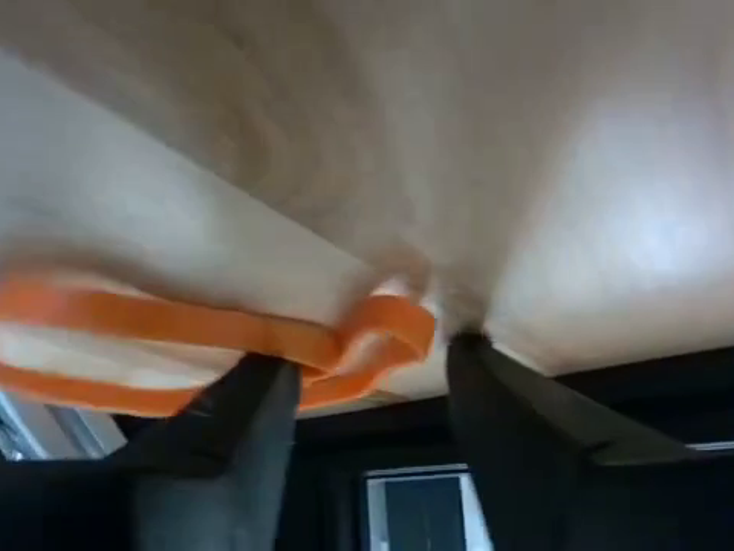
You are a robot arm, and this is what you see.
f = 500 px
Which one's further back, the point at [354, 464] or the point at [272, 518]?
The point at [354, 464].
Which one's further back, the point at [526, 233] or the point at [655, 365]?
The point at [655, 365].
Please determine how far apart the point at [535, 424] and the point at [272, 518] are. Report lengths in inches.
Close to 1.8 inches.
